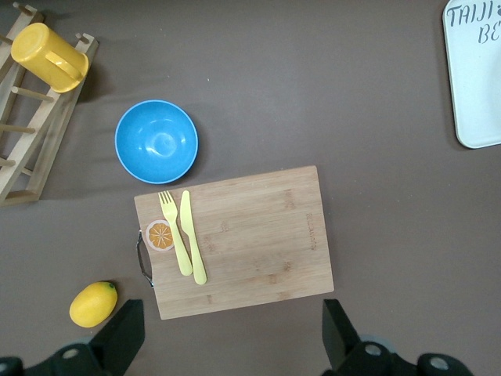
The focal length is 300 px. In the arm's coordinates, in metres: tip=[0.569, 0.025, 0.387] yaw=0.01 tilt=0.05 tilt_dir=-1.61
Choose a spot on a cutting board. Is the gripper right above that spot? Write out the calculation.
Cutting board: pixel (260, 223)
Spot straight below the gripper: (247, 196)
Error right in the image ~ 0.021 m
Error up in the image ~ -0.050 m
Image right, in the arm's axes = (cos(yaw), sin(yaw)) = (cos(0.01), sin(0.01)) = (1.000, 0.010)
Image up, in the arm's axes = (-sin(yaw), cos(yaw)) = (-0.010, 1.000)
Move = error right * image right + error up * image up = 0.021 * (1.000, 0.010) + (-0.050) * (-0.010, 1.000) = (0.022, -0.050) m
New position = tip + move = (0.569, 0.025) + (0.022, -0.050) = (0.591, -0.025) m
Length of the move = sqrt(0.022**2 + (-0.050)**2) = 0.055 m
Lined up (within 0.02 m)? 0.055 >= 0.02, so no
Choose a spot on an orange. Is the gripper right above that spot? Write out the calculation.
Orange: pixel (159, 235)
Spot straight below the gripper: (247, 196)
Error right in the image ~ -0.161 m
Error up in the image ~ -0.066 m
Image right, in the arm's axes = (cos(yaw), sin(yaw)) = (cos(0.01), sin(0.01)) = (1.000, 0.010)
Image up, in the arm's axes = (-sin(yaw), cos(yaw)) = (-0.010, 1.000)
Move = error right * image right + error up * image up = -0.161 * (1.000, 0.010) + (-0.066) * (-0.010, 1.000) = (-0.160, -0.068) m
New position = tip + move = (0.569, 0.025) + (-0.160, -0.068) = (0.409, -0.043) m
Length of the move = sqrt((-0.160)**2 + (-0.068)**2) = 0.174 m
Lined up (within 0.02 m)? 0.174 >= 0.02, so no
